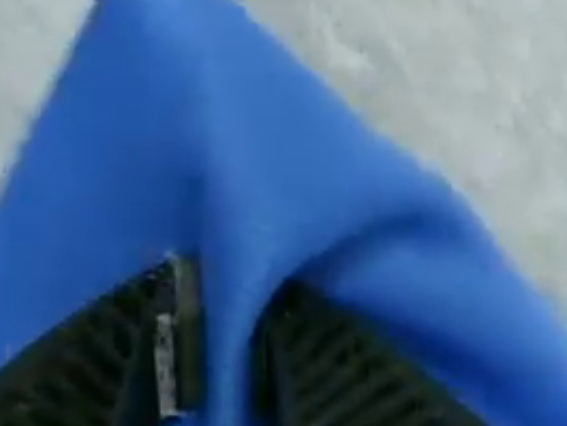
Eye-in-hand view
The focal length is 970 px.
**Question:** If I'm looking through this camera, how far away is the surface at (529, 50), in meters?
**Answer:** Around 0.351 meters

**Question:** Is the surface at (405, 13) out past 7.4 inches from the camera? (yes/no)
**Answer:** Yes

